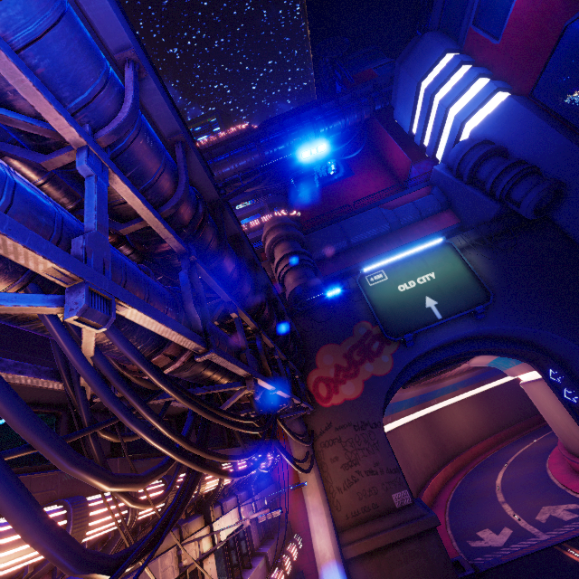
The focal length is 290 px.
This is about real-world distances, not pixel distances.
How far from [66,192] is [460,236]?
2391 cm

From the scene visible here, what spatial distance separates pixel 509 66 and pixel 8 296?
34.5m

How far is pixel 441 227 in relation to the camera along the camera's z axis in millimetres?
25359

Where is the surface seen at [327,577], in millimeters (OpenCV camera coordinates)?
(1676, 12558, 12617)

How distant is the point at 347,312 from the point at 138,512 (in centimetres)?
1706

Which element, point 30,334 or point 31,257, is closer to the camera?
point 31,257

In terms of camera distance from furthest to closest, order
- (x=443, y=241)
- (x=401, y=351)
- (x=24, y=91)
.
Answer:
(x=443, y=241) → (x=401, y=351) → (x=24, y=91)

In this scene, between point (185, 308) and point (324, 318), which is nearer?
point (185, 308)

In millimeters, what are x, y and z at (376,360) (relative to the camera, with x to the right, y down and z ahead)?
(5923, 4818, 19641)

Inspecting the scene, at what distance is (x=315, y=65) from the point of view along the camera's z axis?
66750mm

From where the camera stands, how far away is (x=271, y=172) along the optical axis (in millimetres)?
8094

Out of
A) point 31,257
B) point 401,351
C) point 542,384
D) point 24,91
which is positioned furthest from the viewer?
point 542,384

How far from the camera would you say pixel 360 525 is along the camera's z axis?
16016 millimetres

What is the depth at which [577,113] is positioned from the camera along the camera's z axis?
67.1 feet

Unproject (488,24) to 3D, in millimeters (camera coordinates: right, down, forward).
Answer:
(16677, -22123, 24203)

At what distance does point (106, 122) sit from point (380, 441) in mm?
19522

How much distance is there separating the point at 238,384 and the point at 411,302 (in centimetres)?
1657

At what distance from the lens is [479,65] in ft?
85.7

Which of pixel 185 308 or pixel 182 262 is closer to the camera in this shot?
pixel 185 308

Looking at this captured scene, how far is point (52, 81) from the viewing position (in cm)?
350

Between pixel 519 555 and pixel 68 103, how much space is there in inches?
1082

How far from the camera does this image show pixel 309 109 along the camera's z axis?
39094 mm

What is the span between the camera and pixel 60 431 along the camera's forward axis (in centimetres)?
697
